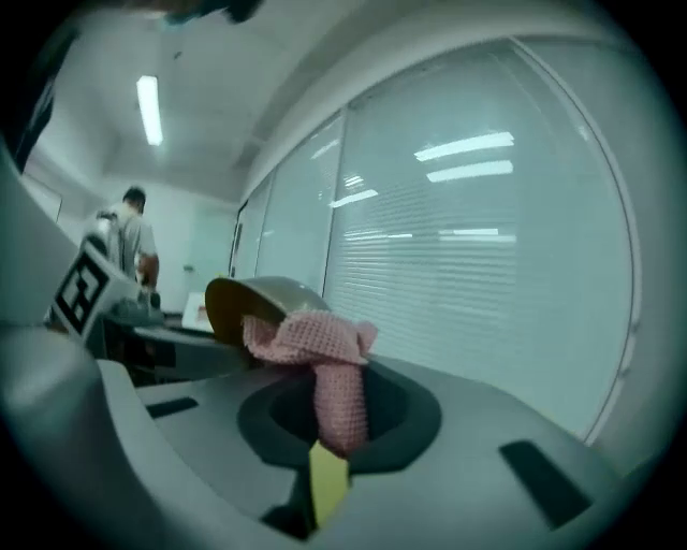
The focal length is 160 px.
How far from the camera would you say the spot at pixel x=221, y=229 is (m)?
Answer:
2.618
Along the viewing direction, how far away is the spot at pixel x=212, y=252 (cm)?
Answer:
251.8
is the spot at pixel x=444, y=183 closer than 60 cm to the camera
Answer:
Yes.
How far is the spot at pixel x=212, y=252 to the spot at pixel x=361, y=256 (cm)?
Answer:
315.7
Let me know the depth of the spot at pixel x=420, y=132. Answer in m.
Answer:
0.477
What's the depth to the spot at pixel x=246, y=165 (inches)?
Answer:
108.4
